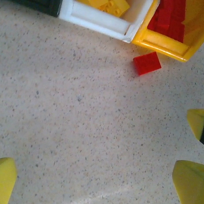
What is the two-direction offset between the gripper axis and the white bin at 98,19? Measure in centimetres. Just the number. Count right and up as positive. 0.5, 7.1
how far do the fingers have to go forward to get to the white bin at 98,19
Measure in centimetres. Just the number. 21.6
